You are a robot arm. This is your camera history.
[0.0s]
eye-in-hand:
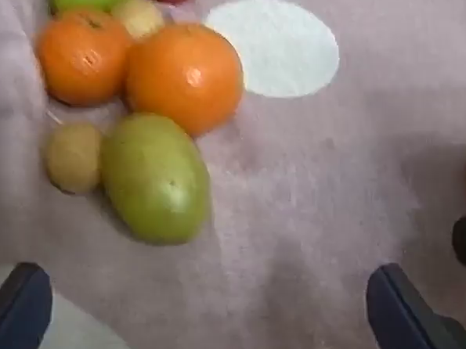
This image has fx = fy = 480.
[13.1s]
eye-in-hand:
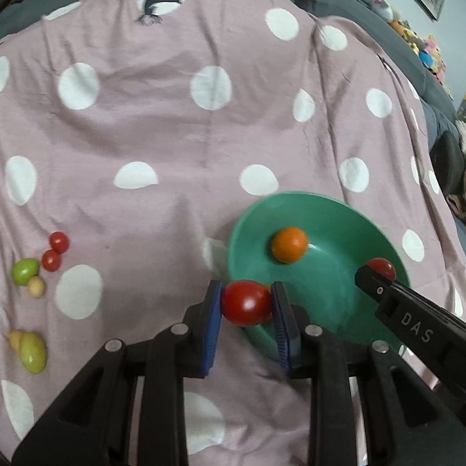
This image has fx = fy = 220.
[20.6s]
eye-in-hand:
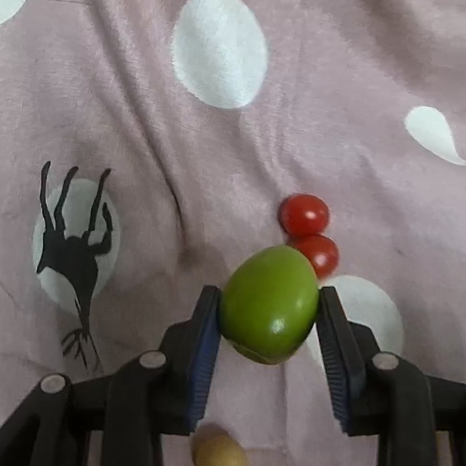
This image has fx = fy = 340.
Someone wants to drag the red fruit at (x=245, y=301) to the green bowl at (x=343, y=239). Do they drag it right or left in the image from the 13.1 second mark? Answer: Right
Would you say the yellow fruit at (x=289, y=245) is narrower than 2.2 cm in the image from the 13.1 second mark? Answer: No
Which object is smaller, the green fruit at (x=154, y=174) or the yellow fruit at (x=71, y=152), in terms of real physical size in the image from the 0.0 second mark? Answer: The yellow fruit
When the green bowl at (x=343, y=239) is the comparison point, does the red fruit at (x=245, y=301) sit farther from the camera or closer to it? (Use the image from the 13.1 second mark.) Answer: Closer
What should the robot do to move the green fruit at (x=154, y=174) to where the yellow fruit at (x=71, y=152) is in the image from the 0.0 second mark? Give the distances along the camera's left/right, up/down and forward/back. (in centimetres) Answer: 3.3 cm left, 0.7 cm up, 1.1 cm forward
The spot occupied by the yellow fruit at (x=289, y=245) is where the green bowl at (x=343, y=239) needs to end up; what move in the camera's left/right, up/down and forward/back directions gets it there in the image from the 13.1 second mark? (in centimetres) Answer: 8.2 cm left, 0.5 cm down, 2.8 cm back
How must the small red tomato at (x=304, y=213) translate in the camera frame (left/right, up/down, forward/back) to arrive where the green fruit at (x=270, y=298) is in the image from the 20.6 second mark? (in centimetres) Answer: 2.0 cm left, 2.6 cm down, 10.7 cm back
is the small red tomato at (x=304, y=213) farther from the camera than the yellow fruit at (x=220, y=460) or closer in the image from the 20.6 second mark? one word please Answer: Farther
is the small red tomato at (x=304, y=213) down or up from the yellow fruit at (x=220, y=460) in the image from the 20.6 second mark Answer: Up
